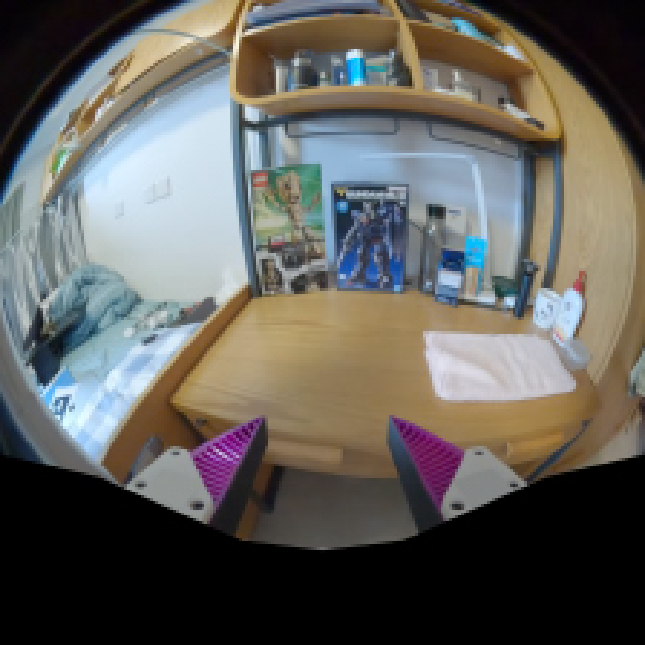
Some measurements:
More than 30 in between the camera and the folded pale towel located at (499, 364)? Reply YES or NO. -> NO
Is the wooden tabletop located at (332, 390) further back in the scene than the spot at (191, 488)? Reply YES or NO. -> YES
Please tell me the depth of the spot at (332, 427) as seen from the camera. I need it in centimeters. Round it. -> 34
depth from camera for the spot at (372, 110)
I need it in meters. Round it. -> 0.47
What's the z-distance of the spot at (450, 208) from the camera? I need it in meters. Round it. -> 0.64
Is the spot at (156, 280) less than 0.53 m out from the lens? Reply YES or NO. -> NO
